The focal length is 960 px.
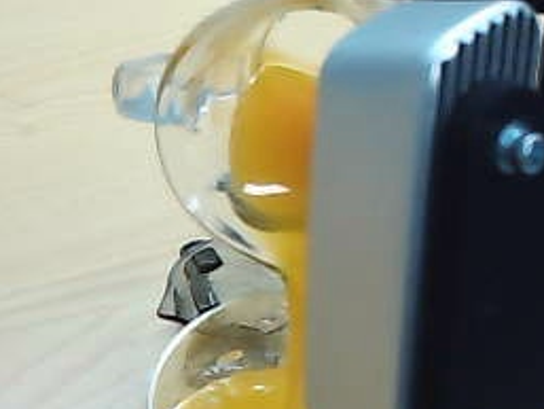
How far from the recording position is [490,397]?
0.14m

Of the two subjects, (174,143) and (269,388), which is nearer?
(174,143)

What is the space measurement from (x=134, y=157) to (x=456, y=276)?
1.491 ft

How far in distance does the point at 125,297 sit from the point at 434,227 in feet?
1.27

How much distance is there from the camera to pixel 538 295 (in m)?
0.14

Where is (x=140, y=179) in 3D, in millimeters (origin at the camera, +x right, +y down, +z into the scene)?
(-73, -14, 558)

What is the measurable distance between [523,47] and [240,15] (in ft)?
0.30

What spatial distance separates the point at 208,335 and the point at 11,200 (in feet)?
1.01

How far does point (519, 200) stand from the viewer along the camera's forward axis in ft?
0.42

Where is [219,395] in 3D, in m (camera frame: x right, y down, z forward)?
(-0.014, 0.051, 0.260)

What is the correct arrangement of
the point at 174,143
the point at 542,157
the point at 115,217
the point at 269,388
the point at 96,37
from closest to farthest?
the point at 542,157 → the point at 174,143 → the point at 269,388 → the point at 115,217 → the point at 96,37

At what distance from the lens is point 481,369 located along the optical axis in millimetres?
135

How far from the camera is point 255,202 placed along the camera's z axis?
0.22 metres

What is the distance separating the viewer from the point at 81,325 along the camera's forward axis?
0.49 meters

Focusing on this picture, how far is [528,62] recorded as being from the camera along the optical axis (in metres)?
0.13

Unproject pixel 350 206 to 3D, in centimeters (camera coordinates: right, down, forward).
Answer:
(1.1, 0.0, 13.4)

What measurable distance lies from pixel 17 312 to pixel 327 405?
36.6cm

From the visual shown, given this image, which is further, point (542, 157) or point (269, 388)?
point (269, 388)

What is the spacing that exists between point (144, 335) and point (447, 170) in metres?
0.38

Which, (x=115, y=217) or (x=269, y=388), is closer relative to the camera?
(x=269, y=388)

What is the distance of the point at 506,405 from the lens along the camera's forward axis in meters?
0.14

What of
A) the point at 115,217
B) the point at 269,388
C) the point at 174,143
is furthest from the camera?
the point at 115,217

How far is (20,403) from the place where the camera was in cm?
45.5
